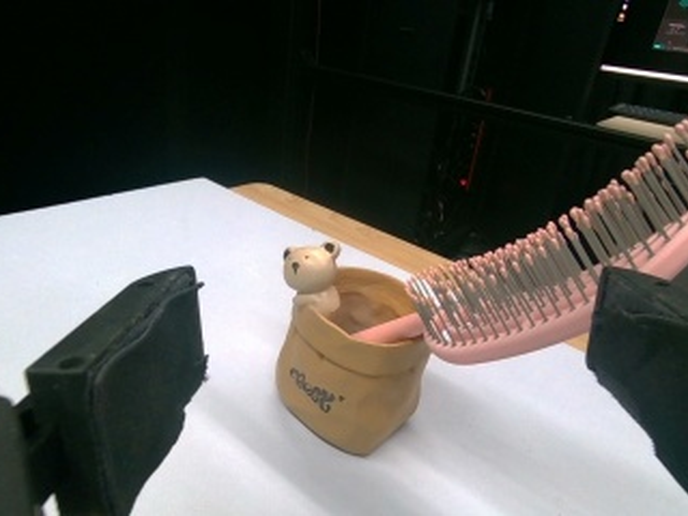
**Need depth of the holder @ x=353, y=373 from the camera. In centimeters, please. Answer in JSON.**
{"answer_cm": 22.8}

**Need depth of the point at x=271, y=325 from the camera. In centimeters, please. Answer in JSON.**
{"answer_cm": 35.1}

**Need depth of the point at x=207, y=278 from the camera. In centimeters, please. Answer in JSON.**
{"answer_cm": 39.9}

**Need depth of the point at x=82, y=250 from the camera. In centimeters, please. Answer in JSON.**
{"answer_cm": 41.1}

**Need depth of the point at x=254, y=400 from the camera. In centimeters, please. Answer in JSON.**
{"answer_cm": 28.1}

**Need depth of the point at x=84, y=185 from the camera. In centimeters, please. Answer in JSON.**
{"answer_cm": 116.4}

